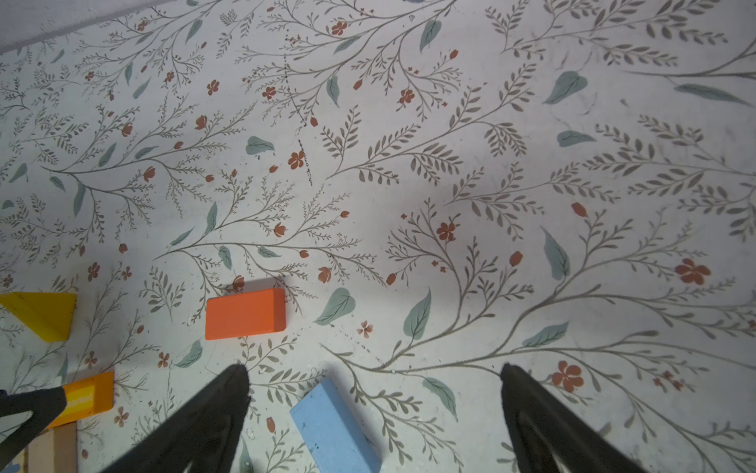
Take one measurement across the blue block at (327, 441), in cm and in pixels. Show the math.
True span: about 3.4 cm
Endpoints: (310, 452), (357, 422)
Apparent span = sqrt((357 - 310)^2 + (452 - 422)^2) = 56 px
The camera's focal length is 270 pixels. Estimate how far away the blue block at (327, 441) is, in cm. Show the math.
Distance = focal length * true span / apparent span = 270 * 3.4 / 56 = 16.4 cm
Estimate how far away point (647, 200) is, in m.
0.17
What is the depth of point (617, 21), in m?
0.20
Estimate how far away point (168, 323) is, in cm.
23.0
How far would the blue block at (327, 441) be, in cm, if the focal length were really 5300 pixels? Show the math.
Distance = focal length * true span / apparent span = 5300 * 3.4 / 56 = 321.8 cm
